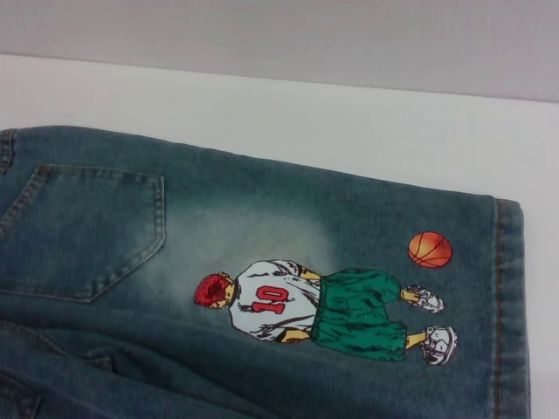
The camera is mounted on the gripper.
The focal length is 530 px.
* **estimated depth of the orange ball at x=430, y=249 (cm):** 34.9
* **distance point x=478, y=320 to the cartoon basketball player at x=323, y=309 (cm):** 9.2
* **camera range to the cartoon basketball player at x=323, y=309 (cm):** 33.4
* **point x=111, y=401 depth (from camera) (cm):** 28.2
